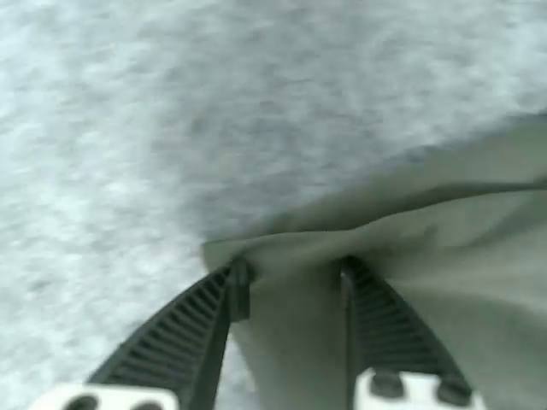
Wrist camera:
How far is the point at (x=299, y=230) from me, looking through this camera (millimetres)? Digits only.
126

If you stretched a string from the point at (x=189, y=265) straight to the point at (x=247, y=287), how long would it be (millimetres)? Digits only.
26

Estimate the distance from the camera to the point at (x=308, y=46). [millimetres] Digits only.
115

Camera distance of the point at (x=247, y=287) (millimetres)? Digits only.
116

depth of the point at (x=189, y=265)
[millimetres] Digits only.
131

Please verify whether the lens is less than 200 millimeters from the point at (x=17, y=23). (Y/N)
Y

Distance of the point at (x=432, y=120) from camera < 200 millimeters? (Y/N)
Y

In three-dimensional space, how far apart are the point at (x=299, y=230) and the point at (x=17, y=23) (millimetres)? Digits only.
106

